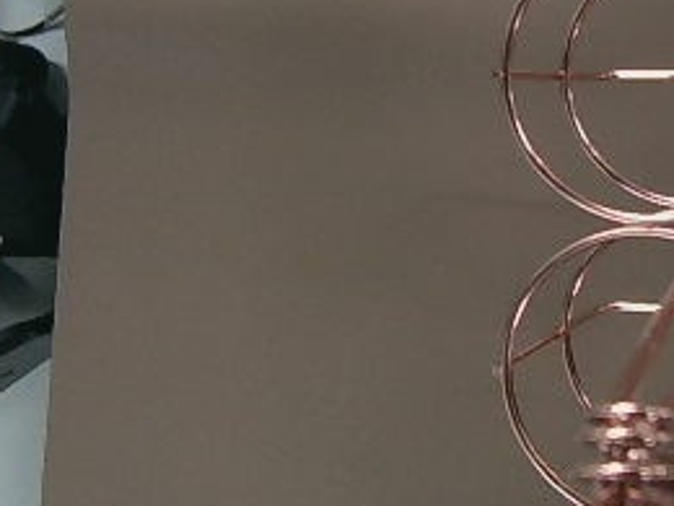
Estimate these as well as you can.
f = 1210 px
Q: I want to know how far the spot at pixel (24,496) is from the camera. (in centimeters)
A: 74.7
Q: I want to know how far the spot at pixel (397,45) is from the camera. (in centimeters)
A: 55.3
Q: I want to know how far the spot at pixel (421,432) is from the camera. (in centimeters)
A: 56.7
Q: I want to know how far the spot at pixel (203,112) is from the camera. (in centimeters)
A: 58.3
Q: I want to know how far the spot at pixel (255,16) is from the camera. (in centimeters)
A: 57.2
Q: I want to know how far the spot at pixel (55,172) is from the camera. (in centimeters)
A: 64.5
